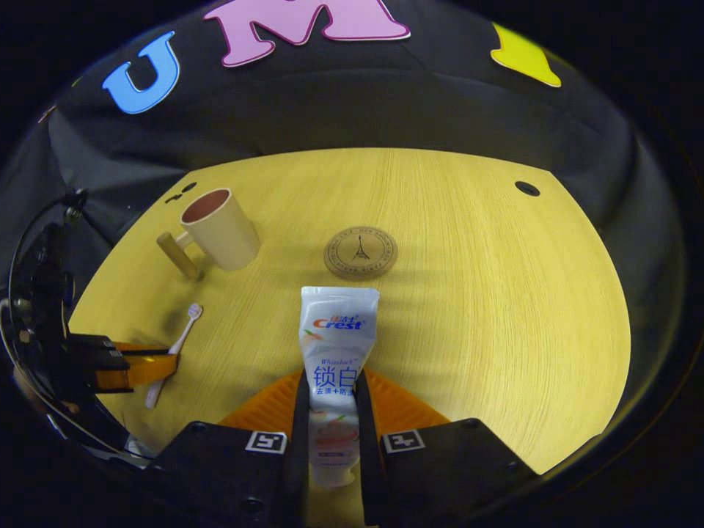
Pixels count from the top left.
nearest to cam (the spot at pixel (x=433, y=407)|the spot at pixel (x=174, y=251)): The spot at pixel (x=433, y=407)
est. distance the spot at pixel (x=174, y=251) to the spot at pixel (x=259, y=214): 189 millimetres
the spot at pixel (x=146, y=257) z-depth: 367 millimetres
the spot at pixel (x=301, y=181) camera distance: 448 millimetres
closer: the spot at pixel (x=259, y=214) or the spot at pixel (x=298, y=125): The spot at pixel (x=259, y=214)
